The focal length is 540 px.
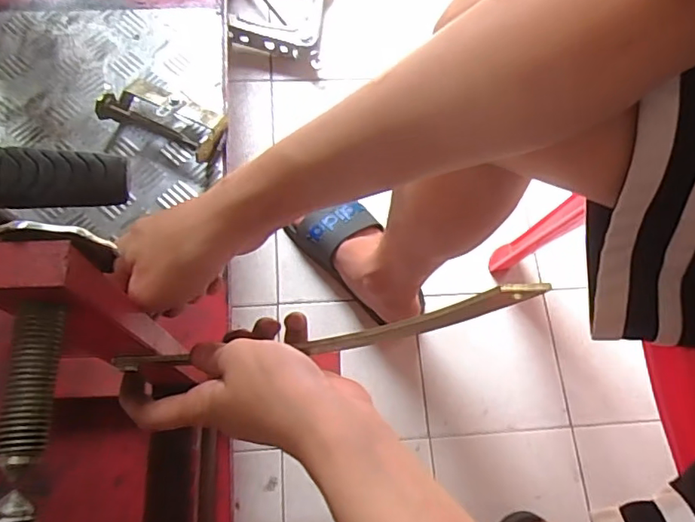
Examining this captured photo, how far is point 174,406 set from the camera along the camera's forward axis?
0.316 m

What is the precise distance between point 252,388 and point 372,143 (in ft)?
0.462

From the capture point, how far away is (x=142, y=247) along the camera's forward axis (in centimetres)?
31.1

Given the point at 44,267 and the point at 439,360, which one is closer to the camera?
the point at 44,267

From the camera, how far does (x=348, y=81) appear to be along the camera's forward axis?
938 millimetres

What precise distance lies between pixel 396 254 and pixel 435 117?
1.086 ft

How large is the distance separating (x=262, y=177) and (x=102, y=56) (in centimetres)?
53.4

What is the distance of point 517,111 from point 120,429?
47.4 centimetres

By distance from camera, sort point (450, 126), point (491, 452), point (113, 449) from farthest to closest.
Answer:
point (491, 452)
point (113, 449)
point (450, 126)

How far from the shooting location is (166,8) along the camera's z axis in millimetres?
722

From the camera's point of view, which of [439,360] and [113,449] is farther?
[439,360]

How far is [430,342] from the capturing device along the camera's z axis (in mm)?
783

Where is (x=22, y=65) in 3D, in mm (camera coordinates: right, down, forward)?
(-408, -246, 681)

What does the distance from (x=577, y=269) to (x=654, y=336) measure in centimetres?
44.7

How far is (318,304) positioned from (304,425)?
1.738 feet

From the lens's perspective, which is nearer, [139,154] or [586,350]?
[139,154]

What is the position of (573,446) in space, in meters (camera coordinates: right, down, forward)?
(0.309, 0.254, 0.741)

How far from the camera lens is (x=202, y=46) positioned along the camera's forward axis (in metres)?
0.715

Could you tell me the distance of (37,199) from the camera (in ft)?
1.257

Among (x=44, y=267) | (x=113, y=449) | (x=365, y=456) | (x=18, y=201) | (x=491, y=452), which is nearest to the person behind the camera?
(x=44, y=267)

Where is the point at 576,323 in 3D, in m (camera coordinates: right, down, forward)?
(0.335, 0.092, 0.792)

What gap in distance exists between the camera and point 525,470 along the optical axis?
0.725m

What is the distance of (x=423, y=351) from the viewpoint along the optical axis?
2.553 feet
